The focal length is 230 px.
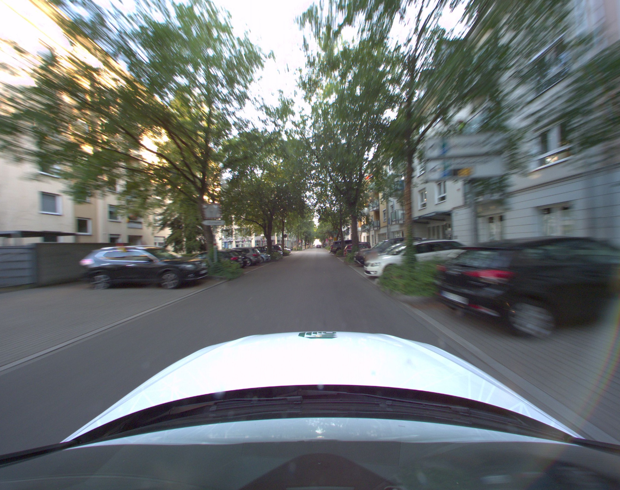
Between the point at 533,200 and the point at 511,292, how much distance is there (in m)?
8.73

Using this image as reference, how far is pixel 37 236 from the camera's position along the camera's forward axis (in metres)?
13.6

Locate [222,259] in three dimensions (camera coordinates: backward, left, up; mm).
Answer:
(-12248, 4870, -824)

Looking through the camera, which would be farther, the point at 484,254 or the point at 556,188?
the point at 556,188

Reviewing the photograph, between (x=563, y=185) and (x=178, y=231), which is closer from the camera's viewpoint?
(x=563, y=185)

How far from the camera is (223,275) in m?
11.2

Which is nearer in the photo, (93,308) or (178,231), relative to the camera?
(93,308)

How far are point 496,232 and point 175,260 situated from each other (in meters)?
14.9

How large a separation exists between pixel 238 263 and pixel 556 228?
46.3ft

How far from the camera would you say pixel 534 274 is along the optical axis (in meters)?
3.59

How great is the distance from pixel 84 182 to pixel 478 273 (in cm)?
1437

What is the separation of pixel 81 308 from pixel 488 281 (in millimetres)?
9419

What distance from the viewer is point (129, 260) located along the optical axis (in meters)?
9.06

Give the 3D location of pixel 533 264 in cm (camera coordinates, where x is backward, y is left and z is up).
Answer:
(-364, -344, -32)

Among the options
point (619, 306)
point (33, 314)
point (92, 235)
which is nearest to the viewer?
point (619, 306)

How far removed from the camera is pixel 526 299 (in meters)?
3.53

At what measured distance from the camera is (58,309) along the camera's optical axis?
20.3 feet

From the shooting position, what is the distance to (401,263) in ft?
25.6

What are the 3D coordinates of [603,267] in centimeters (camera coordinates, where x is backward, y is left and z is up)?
(-362, -451, -36)

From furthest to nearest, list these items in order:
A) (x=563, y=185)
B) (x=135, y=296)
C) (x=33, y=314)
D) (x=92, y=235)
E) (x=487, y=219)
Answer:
(x=92, y=235)
(x=487, y=219)
(x=563, y=185)
(x=135, y=296)
(x=33, y=314)

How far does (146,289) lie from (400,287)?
359 inches

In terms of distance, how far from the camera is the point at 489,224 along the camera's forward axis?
12286 millimetres

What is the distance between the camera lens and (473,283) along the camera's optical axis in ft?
12.8
